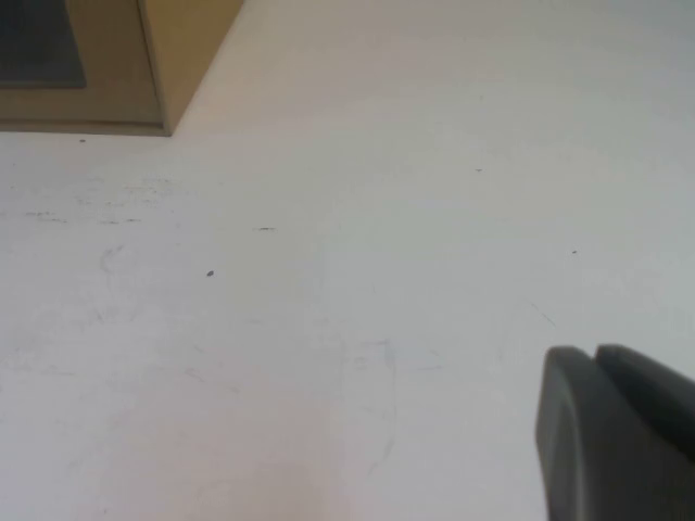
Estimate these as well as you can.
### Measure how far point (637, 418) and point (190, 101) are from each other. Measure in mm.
About 460 mm apart.

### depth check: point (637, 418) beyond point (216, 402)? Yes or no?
no

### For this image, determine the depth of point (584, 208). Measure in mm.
It's 368 mm away.

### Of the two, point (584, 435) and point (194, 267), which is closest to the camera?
Looks like point (584, 435).

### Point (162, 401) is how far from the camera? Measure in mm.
Its depth is about 279 mm.

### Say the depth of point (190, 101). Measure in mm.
497 mm or so.

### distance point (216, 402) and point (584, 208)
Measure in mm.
Looks like 228 mm.

